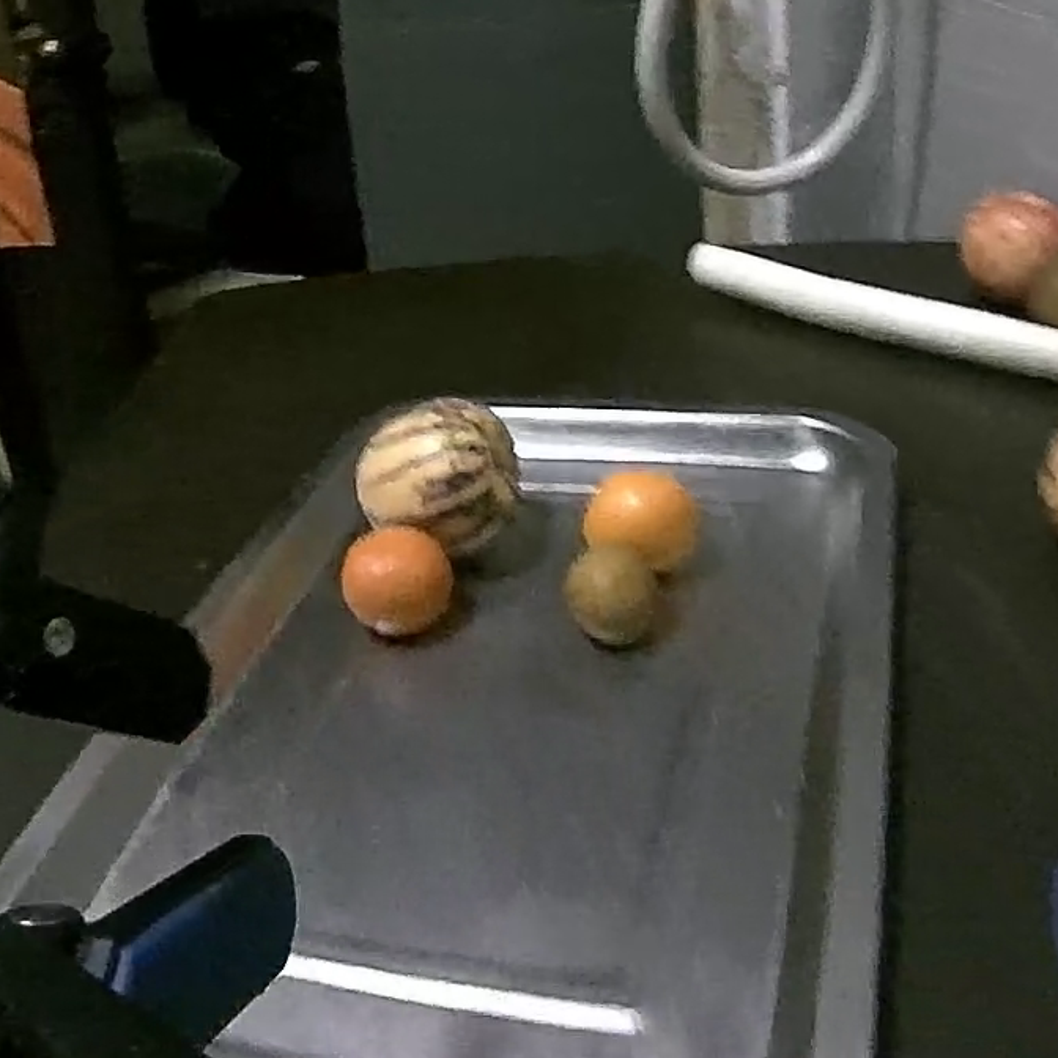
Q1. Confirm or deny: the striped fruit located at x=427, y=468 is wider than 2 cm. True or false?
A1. true

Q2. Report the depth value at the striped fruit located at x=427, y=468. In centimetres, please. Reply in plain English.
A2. From where the picture was taken, the striped fruit located at x=427, y=468 is about 35.3 cm away.

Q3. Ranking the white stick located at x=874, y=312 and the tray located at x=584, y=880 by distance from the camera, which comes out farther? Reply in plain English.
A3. Of the pair the white stick located at x=874, y=312 and the tray located at x=584, y=880, the one farther out is the white stick.

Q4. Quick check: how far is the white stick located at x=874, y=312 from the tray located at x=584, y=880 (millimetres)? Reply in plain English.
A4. Between the white stick located at x=874, y=312 and the tray located at x=584, y=880, the distance is 327 mm.

